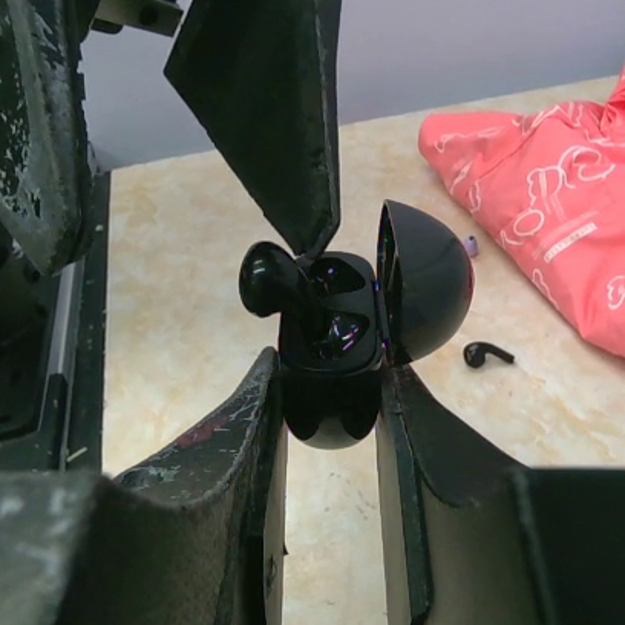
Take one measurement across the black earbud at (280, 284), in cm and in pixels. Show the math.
Real size ≈ 1.7 cm
Opposite edges: (241, 270), (317, 298)
Apparent size = √((317 − 241)² + (298 − 270)²) = 81 px
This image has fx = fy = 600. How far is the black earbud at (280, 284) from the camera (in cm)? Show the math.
Distance from the camera = focal length × real size / apparent size = 600 × 1.7 / 81 = 12.6 cm
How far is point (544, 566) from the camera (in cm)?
3.5
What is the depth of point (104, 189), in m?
0.60
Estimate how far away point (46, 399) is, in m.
0.39
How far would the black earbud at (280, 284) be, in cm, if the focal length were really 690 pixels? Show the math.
Distance from the camera = focal length × real size / apparent size = 690 × 1.7 / 81 = 14.5 cm
